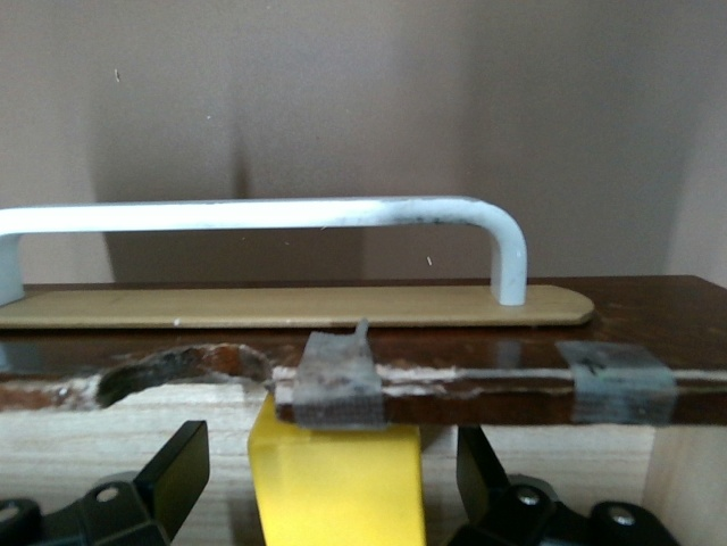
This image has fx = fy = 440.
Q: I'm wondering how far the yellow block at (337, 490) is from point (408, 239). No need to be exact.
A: Somewhere around 0.18 meters.
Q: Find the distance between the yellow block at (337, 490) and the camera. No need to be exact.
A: Estimated at 0.13 meters.
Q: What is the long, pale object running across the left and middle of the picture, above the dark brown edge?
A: It is a white bar-shaped handle with a bent end, mounted on a flat tan strip with a rounded end.
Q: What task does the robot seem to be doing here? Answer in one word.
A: Unclear
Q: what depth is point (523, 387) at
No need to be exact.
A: Maybe 0.10 meters.
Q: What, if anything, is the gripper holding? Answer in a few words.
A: Nothing
